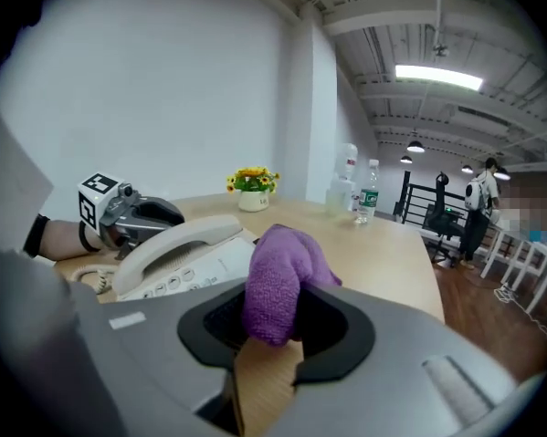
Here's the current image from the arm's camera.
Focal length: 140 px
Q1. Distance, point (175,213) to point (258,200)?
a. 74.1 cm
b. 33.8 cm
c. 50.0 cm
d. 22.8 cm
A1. b

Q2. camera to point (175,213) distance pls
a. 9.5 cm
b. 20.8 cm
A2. b

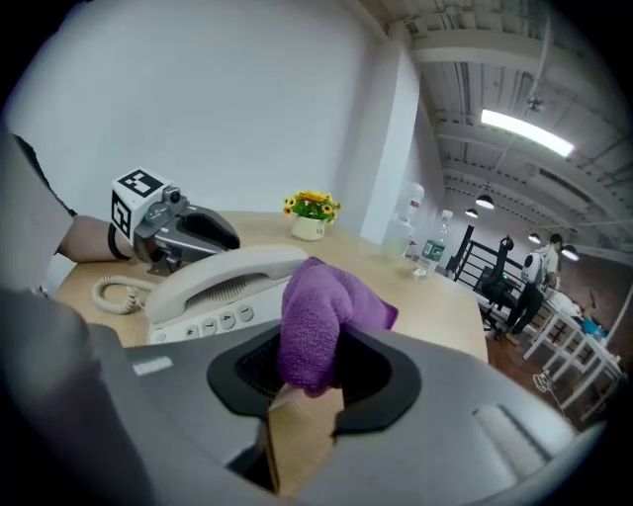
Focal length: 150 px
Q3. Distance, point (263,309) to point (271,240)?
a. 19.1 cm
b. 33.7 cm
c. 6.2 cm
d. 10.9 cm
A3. b

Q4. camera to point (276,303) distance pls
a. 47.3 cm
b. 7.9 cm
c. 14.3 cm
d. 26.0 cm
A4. c

